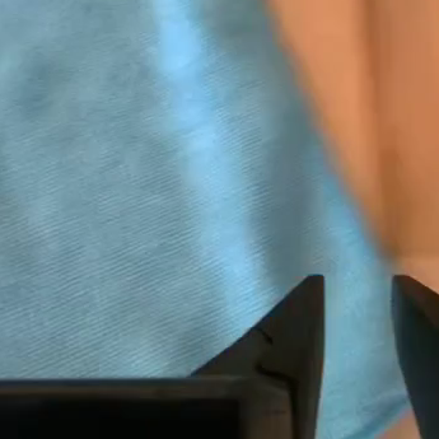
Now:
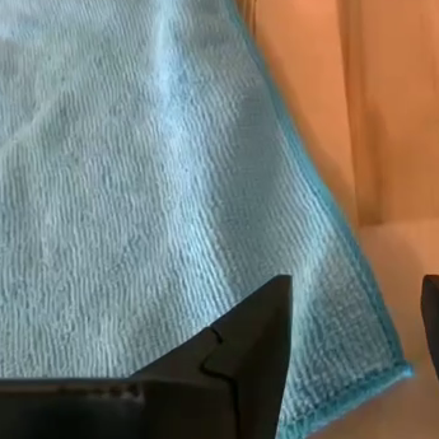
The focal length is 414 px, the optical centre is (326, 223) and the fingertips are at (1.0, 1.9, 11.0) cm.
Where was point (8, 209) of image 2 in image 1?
out of view
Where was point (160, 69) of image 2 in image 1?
[176, 54]
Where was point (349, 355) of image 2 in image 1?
[367, 383]
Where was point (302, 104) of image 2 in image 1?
[333, 130]
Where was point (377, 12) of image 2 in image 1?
[401, 39]
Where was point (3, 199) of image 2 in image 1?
out of view
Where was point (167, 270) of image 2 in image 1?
[203, 280]
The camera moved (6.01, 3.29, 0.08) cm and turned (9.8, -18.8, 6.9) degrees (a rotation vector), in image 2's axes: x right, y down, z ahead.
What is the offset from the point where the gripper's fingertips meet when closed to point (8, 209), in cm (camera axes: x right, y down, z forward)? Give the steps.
Same point in image 1: out of view, so can't triangulate
Estimated depth ≈ 15.9 cm
Right of the camera ≈ -12.4 cm
Down from the camera ≈ -0.6 cm
From the fingertips = (right, down, depth) - fingertips = (-12.4, -0.6, 15.9) - (1.0, 1.9, 11.0) = (-13.4, -2.5, 4.9) cm
Between the fingers? no
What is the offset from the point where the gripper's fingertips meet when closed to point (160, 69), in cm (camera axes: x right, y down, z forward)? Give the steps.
Same point in image 1: (176, 54)
Lens distortion: small
Without the rotation = (176, 54) rotated by (-9.8, 18.8, -6.9) degrees = (309, 149)
Parallax in x = 309 - 160 = 149 px
Pixels from centre = 309 - 326 = -17 px
Depth = (focal length · move right - pixels from centre · move ahead) / parallax = (414 · 6.01 - (-17) · 0.08) / 149 = (2488.14 - (-1.36)) / 149 = 2489.5 / 149 = 16.7 cm
Right of the camera = (x - centre x) · depth / focal length = (160 - 326) · 16.7 / 414 = -6.7 cm
Down from the camera = (y - centre y) · depth / focal length = (69 - 223) · 16.7 / 414 = -6.2 cm
From the fingertips = (right, down, depth) - fingertips = (-6.7, -6.2, 16.7) - (1.0, 1.9, 11.0) = (-7.7, -8.1, 5.7) cm
Between the fingers? no
